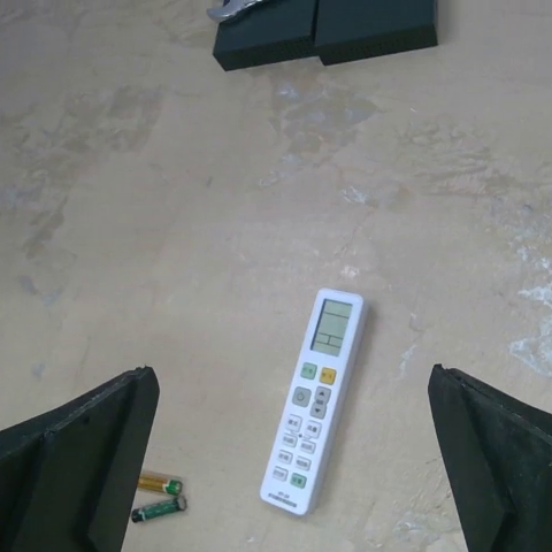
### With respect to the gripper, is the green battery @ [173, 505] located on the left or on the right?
Left.

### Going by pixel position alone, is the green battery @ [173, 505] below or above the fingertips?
Below.

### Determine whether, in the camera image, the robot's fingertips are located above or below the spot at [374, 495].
Above.

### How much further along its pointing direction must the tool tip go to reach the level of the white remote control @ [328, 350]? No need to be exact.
Around 12cm.

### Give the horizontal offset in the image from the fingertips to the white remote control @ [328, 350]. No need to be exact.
2cm to the right.

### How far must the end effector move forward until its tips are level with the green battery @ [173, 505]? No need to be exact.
Around 5cm.

